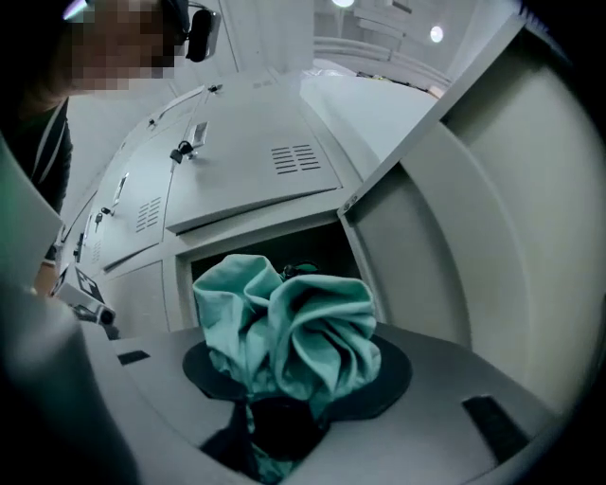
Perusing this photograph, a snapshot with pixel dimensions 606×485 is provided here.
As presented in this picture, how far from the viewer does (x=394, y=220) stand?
0.380 feet

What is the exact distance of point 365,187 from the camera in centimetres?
13.0

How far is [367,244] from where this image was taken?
15.1cm

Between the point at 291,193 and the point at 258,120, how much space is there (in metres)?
0.212

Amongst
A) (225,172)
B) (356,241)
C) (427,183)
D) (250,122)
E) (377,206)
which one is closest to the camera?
(427,183)

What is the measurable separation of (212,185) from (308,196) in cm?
14.2

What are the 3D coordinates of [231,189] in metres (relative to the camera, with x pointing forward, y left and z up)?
(0.181, 0.099, 0.074)

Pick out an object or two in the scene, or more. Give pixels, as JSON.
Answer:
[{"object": "bunched teal fabric", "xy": [294, 327]}]

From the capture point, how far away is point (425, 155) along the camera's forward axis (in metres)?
0.073

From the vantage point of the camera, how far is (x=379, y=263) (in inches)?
5.48

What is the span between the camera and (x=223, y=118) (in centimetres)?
24.7

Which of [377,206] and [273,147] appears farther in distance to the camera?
[273,147]

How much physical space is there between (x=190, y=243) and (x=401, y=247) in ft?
0.827

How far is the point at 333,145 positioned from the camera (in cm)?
21.6

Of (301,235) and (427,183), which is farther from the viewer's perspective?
(301,235)

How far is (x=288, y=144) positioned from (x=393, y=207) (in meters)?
0.198

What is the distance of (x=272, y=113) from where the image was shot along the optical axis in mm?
248

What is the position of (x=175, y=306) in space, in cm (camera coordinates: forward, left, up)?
(14.8, 17.3, -8.7)
